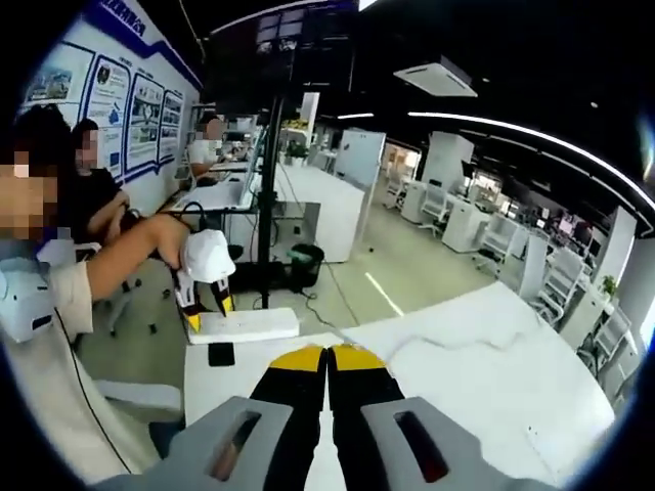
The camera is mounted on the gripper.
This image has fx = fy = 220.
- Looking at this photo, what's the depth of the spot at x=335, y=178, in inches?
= 91.7
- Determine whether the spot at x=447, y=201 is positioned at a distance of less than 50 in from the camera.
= no
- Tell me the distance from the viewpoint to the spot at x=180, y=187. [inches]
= 127.0
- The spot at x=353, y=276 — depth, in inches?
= 79.1
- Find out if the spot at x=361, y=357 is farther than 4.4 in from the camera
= no
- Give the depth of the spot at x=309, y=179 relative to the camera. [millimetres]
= 2076
